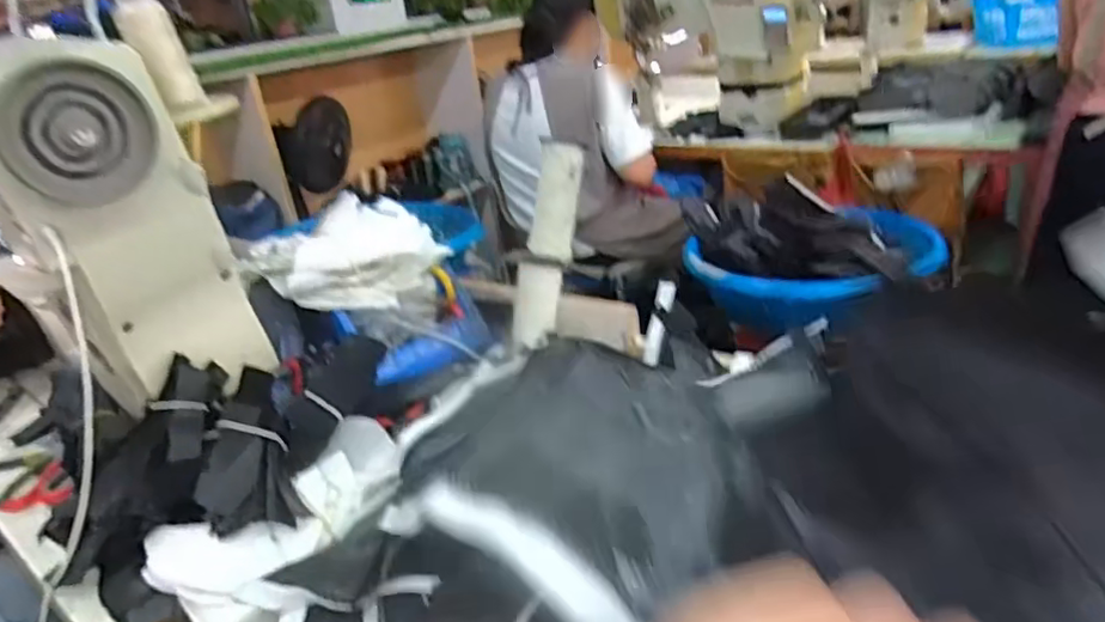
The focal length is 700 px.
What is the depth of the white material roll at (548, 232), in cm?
82.0
